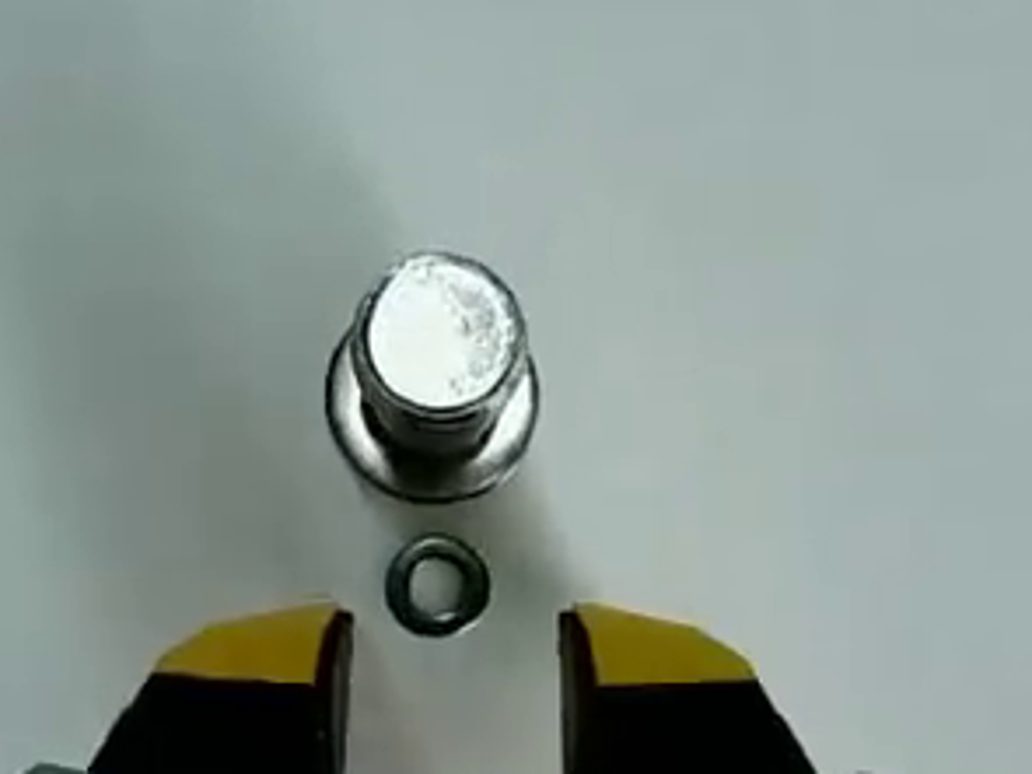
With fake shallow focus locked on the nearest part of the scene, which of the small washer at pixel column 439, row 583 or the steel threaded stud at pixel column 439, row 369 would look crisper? the steel threaded stud
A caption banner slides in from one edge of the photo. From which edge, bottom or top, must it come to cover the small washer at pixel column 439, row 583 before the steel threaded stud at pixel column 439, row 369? bottom
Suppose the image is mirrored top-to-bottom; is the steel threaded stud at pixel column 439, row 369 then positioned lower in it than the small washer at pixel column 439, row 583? yes
